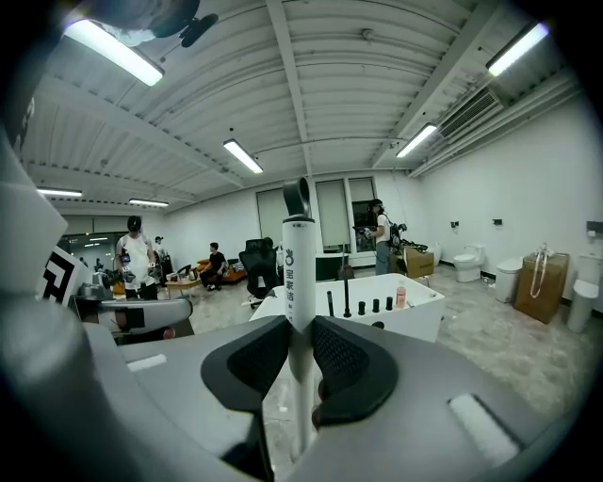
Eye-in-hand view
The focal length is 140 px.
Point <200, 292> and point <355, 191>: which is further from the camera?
Point <355, 191>
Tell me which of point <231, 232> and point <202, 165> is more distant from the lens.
Point <231, 232>
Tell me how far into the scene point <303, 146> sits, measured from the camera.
2.19 m
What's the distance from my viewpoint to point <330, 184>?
3.65 m
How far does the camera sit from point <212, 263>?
3.28 m
